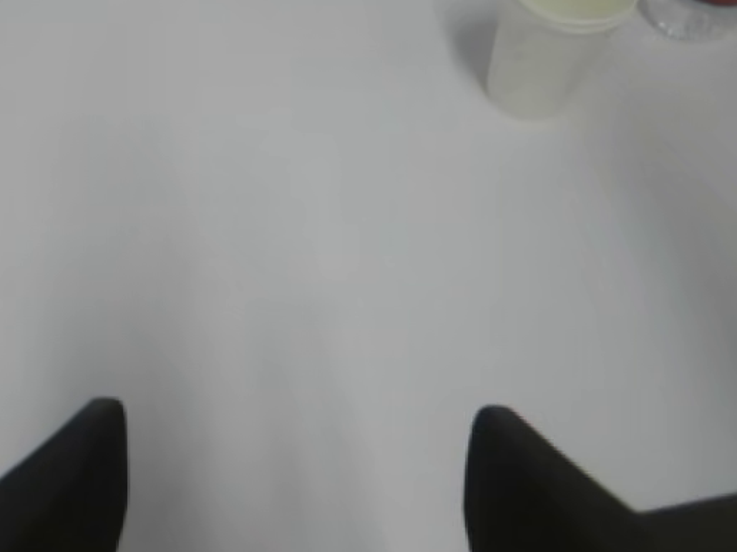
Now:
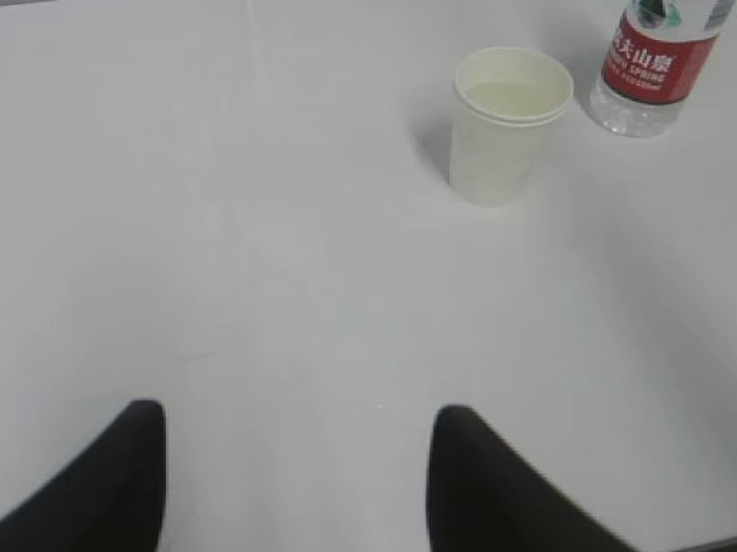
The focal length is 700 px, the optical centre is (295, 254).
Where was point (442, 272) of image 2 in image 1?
[475, 192]
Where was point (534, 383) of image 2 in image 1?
[568, 317]
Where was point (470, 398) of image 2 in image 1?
[499, 331]
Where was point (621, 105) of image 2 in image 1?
[682, 4]
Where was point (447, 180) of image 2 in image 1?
[484, 88]
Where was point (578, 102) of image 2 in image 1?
out of view
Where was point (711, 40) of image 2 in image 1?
out of view
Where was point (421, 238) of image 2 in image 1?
[453, 153]
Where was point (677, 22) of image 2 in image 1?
out of view
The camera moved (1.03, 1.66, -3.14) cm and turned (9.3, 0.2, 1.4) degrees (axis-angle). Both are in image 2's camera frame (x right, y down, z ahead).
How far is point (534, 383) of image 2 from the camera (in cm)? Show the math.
Match in image 1: (568, 317)
Lens distortion: small
With the camera's turn undone = (568, 317) rotated by (-9.3, -0.2, -1.4) degrees = (576, 427)
Disparity in y = 427 - 383 = 44 px
Pixels from centre = 427 - 254 = 173 px
Depth = (focal length * move down - pixels from centre * move ahead) / disparity = (700 * 1.66 - 173 * (-3.14)) / 44 = (1162 - (-543.22)) / 44 = 1705.22 / 44 = 38.8 cm
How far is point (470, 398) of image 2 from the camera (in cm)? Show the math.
Match in image 1: (499, 331)
Lens distortion: small
With the camera's turn undone = (499, 331) rotated by (-9.3, -0.2, -1.4) degrees = (506, 444)
Disparity in y = 444 - 398 = 46 px
Pixels from centre = 444 - 254 = 190 px
Depth = (focal length * move down - pixels from centre * move ahead) / disparity = (700 * 1.66 - 190 * (-3.14)) / 46 = (1162 - (-596.6)) / 46 = 1758.6 / 46 = 38.2 cm
